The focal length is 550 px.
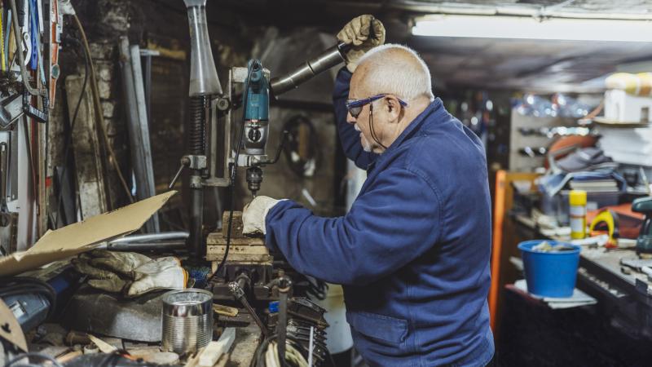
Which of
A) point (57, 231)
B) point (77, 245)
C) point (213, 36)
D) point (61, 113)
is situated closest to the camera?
point (77, 245)

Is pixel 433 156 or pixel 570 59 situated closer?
pixel 433 156

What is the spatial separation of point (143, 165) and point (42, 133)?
35.1 inches

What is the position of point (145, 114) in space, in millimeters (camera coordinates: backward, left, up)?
(-3363, 1102, 420)

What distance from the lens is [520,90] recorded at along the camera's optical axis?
11352mm

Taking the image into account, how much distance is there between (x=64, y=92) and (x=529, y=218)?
375 cm

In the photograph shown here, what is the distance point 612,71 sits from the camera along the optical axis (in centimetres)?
733

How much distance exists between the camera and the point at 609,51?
5.54 meters

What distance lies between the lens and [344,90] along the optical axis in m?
2.52

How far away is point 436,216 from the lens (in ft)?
5.53

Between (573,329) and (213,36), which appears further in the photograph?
(213,36)

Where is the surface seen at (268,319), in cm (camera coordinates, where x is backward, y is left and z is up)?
(-200, 21, -49)

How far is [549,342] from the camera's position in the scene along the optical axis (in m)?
3.47

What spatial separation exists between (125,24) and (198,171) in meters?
1.53

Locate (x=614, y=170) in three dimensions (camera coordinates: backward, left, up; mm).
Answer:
(-4465, -2342, 102)

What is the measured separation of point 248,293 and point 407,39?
389cm

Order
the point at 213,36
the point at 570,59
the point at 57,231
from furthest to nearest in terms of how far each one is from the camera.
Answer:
the point at 570,59 → the point at 213,36 → the point at 57,231

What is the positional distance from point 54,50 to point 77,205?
94 cm

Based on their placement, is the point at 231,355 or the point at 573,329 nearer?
the point at 231,355

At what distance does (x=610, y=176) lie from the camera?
14.3 ft

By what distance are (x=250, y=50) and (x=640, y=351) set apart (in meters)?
4.03

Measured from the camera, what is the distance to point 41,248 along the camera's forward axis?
1.73m

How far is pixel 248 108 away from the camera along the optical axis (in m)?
2.21
